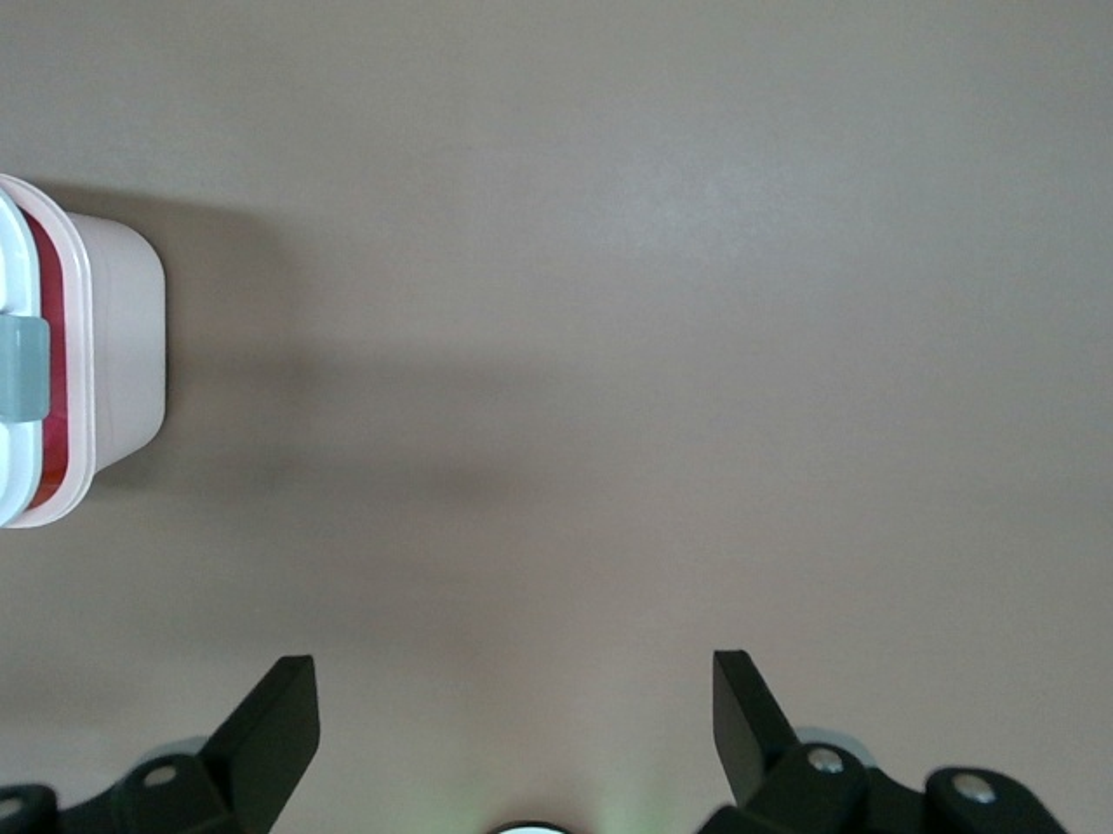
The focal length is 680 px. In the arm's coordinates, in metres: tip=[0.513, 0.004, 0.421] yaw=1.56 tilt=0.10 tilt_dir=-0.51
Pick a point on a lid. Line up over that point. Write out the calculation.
Lid: at (25, 334)
Where the gripper would land: (565, 390)
Offset right in the image ≈ -0.332 m
Offset up in the image ≈ 0.064 m
Image right, in the arm's axes = (cos(yaw), sin(yaw)) = (cos(1.56), sin(1.56)) = (0.011, 1.000)
Image up, in the arm's axes = (-sin(yaw), cos(yaw)) = (-1.000, 0.011)
Move = offset right * image right + offset up * image up = -0.332 * (0.011, 1.000) + 0.064 * (-1.000, 0.011) = (-0.068, -0.331) m
New position = tip + move = (0.513, 0.004) + (-0.068, -0.331) = (0.445, -0.327) m
Length of the move = sqrt((-0.068)^2 + (-0.331)^2) = 0.338 m
Already lined up (within 0.02 m)? 0.338 >= 0.02, so no
